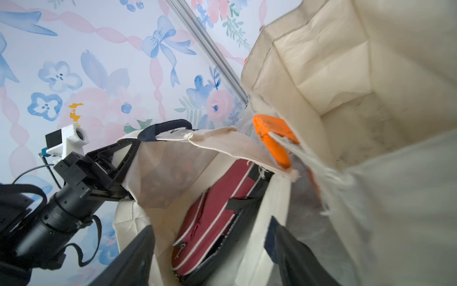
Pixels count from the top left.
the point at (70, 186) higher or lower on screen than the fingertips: higher
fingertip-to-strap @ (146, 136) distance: 22.2 cm
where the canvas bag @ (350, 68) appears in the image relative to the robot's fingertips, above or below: above
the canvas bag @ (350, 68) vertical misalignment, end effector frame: up: 7.0 cm
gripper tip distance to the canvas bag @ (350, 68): 36.3 cm
